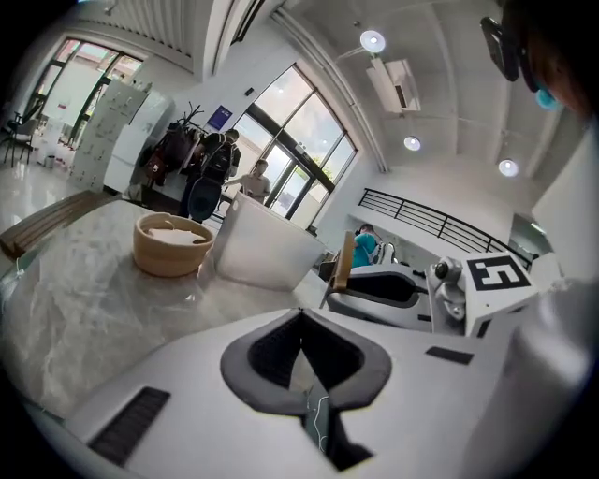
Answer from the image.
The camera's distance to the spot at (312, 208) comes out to 4.75 m.
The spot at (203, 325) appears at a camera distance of 0.21 m.
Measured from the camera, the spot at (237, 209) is 0.36 m away.
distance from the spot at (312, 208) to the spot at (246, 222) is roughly 4.56 m
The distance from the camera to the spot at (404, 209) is 4.23 m.
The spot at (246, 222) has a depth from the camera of 0.34 m.
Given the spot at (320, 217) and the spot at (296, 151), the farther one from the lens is the spot at (320, 217).
